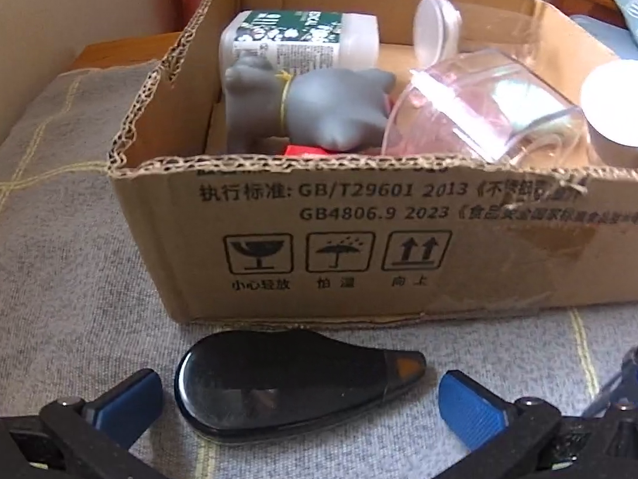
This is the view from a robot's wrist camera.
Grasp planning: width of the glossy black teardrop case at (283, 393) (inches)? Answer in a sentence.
The true width of the glossy black teardrop case at (283, 393) is 1.4 inches.
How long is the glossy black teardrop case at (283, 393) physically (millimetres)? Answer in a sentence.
The overall length of the glossy black teardrop case at (283, 393) works out to 81 millimetres.
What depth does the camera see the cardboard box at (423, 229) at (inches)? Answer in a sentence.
The cardboard box at (423, 229) lies at roughly 4.8 inches from the camera.
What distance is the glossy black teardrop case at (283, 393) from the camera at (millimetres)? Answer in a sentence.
From where the picture was taken, the glossy black teardrop case at (283, 393) is about 133 millimetres away.
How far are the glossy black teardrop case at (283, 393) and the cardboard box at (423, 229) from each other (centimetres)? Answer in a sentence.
The 3D distance between the glossy black teardrop case at (283, 393) and the cardboard box at (423, 229) comes to 6.6 centimetres.
